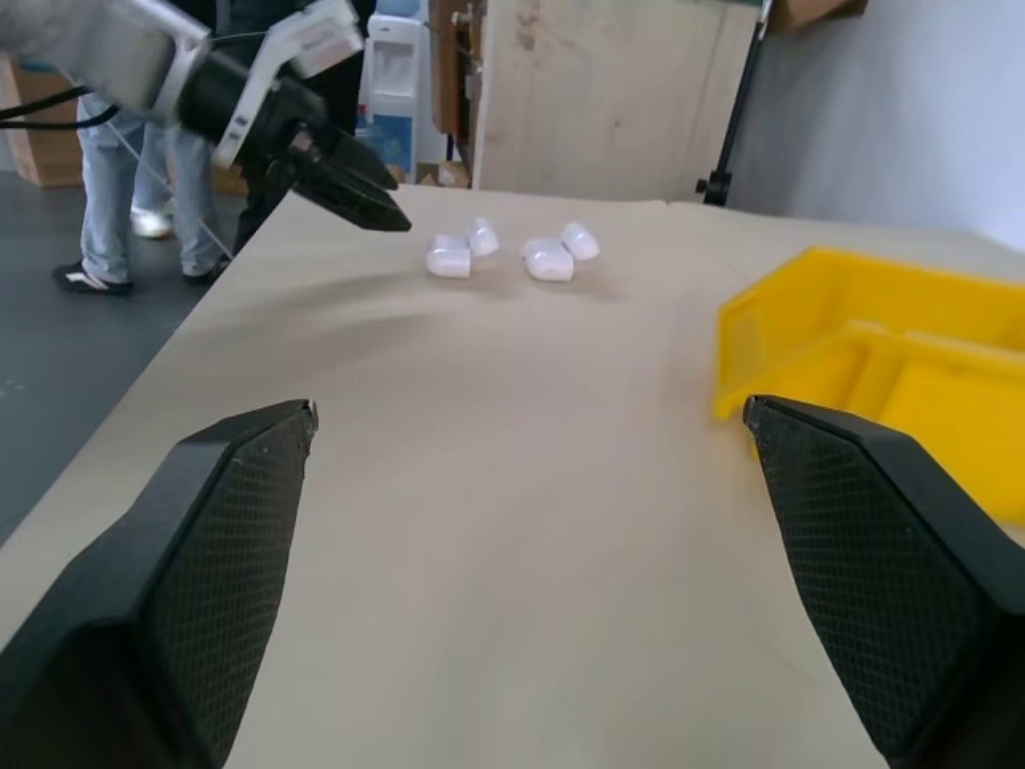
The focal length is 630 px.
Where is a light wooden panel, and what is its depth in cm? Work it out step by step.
Location: (615, 96)
Edge pixels: (480, 96), (734, 101)
Size in the image = √((734 − 480)² + (101 − 96)²) = 254 px
True size ≈ 41.1 cm
Depth = focal length × true size ÷ size in the image = 630 × 41.1 ÷ 254 = 101.9 cm
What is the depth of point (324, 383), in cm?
31.6
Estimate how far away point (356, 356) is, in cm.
34.3
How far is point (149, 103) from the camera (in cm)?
33.4
